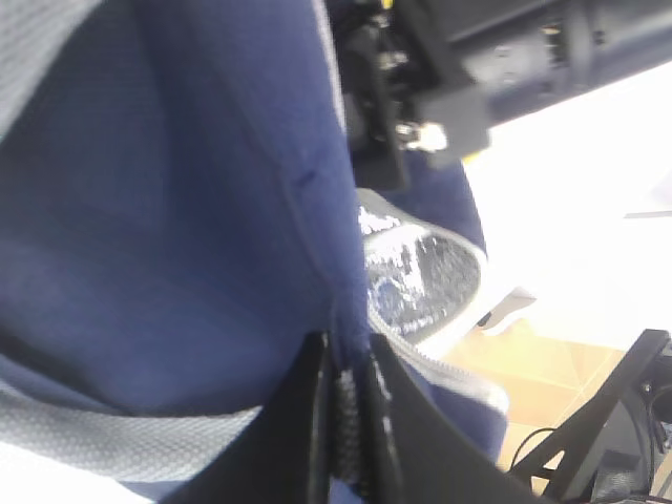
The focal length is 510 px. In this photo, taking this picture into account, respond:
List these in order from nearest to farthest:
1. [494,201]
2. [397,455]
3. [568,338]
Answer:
[397,455], [494,201], [568,338]

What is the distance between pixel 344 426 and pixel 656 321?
1.15 meters

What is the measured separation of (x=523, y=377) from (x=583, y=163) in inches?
46.96

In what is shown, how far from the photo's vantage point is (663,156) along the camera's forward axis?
1.859 ft

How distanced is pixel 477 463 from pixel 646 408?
1.889 feet

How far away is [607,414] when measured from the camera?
519 mm

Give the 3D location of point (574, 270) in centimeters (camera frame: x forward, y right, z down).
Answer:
(112.6, 51.7, 7.8)

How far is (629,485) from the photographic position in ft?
1.79

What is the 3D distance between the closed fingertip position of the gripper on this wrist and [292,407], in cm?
3.8

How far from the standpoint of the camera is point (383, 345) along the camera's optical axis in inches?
4.26

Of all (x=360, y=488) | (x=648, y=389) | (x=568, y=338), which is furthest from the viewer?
(x=568, y=338)

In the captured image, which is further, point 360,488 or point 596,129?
point 596,129

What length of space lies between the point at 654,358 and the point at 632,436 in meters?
0.08

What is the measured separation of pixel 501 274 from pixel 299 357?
1.149ft

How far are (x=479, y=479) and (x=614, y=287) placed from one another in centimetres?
114.2

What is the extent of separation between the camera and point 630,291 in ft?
3.40

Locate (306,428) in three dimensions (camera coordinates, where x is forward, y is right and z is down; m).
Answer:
(0.078, -0.004, 0.029)

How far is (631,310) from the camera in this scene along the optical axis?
1.08m

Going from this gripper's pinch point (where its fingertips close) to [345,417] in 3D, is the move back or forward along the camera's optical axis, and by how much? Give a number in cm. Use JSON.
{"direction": "back", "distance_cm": 2.2}

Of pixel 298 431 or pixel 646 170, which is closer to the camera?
pixel 298 431

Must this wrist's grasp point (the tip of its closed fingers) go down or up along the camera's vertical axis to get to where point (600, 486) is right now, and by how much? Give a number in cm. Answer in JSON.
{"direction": "down", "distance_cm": 22.8}

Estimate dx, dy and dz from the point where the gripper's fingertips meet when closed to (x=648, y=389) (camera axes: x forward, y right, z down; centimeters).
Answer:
(41.1, 31.6, 12.6)

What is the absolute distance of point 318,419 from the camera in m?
0.08

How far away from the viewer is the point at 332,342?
0.360ft

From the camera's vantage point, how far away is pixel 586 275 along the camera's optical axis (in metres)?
1.11

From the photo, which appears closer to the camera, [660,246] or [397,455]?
[397,455]

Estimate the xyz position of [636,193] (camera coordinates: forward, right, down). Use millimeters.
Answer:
(538, 310, -42)
